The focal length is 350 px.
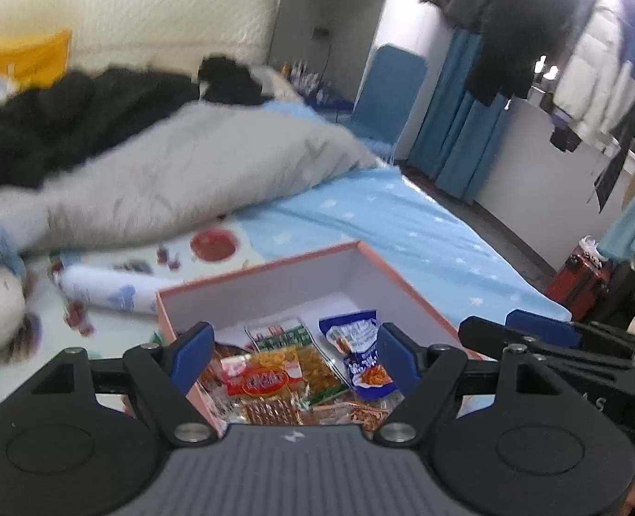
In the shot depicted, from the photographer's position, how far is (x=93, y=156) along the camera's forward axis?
634 mm

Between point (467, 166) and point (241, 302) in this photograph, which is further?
point (467, 166)

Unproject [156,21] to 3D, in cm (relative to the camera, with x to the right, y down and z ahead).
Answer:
(-81.7, -122.8, 135.8)

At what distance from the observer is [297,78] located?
2.01 m

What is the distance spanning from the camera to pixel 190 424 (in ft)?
0.20

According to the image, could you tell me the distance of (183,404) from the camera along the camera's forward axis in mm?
68

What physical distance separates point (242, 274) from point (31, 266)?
1.372ft

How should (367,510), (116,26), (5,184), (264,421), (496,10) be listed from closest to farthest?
(367,510), (264,421), (5,184), (496,10), (116,26)

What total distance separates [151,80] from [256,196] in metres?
0.50

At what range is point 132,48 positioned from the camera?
137.1cm

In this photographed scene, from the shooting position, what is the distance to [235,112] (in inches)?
36.34

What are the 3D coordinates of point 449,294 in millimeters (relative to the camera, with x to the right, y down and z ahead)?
(283, 78, 708)

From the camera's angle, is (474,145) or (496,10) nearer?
(496,10)

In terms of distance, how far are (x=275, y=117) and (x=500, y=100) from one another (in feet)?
5.82

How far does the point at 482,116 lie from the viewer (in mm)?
2048

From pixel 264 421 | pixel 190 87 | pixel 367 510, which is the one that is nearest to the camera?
pixel 367 510

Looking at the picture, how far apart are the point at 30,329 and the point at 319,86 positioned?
204.4 cm

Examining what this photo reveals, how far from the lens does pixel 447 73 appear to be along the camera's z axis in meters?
2.14

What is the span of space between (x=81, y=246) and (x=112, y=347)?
0.749 feet

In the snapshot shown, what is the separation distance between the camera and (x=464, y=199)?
7.893 ft

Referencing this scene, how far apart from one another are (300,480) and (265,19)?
7.214ft

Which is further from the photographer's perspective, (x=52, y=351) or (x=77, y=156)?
(x=77, y=156)

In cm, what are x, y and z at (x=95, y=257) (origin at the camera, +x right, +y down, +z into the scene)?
(-40.5, 0.1, 54.5)
